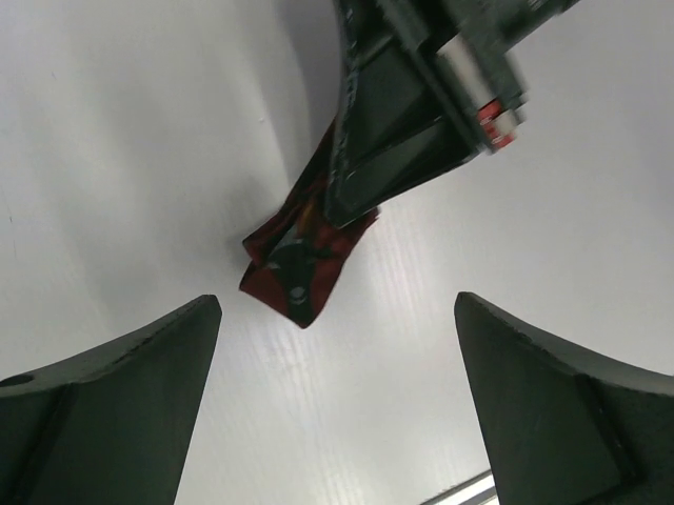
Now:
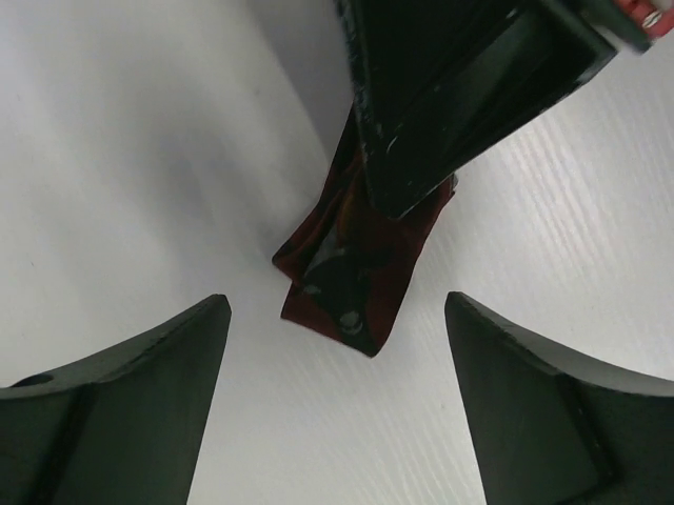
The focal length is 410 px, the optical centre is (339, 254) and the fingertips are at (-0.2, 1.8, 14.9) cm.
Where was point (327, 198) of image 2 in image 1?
[290, 206]
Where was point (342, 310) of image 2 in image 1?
[294, 285]
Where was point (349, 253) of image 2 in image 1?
[304, 244]
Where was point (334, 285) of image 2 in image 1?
[290, 265]
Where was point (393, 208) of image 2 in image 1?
[340, 219]
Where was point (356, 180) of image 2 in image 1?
[314, 196]
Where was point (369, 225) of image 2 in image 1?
[316, 230]
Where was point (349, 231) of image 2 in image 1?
[306, 230]
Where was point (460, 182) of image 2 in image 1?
[380, 213]
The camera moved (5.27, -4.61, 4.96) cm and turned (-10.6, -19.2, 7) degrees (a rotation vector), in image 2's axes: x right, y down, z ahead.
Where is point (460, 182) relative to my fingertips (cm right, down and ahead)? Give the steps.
Match in image 1: (380, 213)
Lens distortion: small
With the camera's turn undone = (380, 213) rotated by (10.6, 19.2, -7) degrees = (523, 111)
Disparity in y = 111 - 182 = -71 px
Pixels from centre = 111 - 254 = -143 px
Depth = (focal length × move down - pixels from centre × move ahead) / disparity = (410 × (-4.61) - (-143) × 4.96) / (-71) = (-1890.1 - (-709.28)) / (-71) = -1180.82 / (-71) = 16.6 cm
Right of the camera = (x - centre x) × depth / focal length = (460 - 339) × 16.6 / 410 = 4.9 cm
Down from the camera = (y - centre y) × depth / focal length = (182 - 254) × 16.6 / 410 = -2.9 cm
From the fingertips = (right, down, depth) - fingertips = (4.9, -2.9, 16.6) - (-0.2, 1.8, 14.9) = (5.1, -4.7, 1.7) cm
Between the fingers? no
